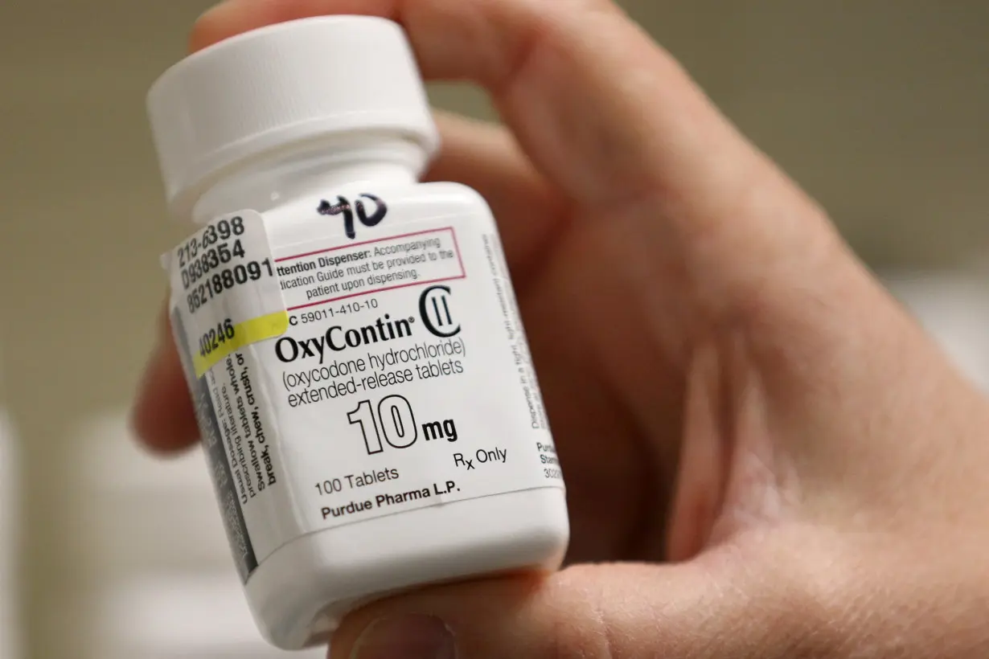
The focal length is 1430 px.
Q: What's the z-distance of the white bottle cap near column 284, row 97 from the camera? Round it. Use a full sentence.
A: In camera coordinates, the white bottle cap near column 284, row 97 has a depth of 18 cm.
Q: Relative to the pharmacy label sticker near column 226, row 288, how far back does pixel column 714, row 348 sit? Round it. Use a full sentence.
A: Relative to the camera, pixel column 714, row 348 is deeper than the pharmacy label sticker near column 226, row 288 by 5 cm.
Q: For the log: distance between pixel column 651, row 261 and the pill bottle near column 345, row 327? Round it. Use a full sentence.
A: Measured point to point, pixel column 651, row 261 and the pill bottle near column 345, row 327 are 7 cm apart.
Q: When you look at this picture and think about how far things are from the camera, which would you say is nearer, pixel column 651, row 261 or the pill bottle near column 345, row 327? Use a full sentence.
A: Of the two, pixel column 651, row 261 and the pill bottle near column 345, row 327, the one nearest the camera is the pill bottle near column 345, row 327.
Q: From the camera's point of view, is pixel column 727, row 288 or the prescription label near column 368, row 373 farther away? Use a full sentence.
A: Checking the prescription label near column 368, row 373 against pixel column 727, row 288, the farther from the camera turns out to be pixel column 727, row 288.
